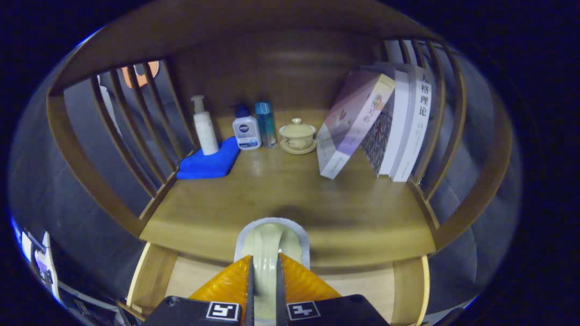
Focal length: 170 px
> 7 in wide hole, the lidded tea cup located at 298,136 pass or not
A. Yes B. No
A
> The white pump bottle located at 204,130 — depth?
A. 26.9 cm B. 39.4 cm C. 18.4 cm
B
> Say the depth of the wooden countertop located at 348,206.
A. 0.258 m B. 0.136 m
A
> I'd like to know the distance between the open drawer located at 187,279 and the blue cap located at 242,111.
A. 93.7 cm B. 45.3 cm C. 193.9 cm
B
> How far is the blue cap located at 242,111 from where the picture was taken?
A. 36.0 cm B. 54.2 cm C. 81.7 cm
A
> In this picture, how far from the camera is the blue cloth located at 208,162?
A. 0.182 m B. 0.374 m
B
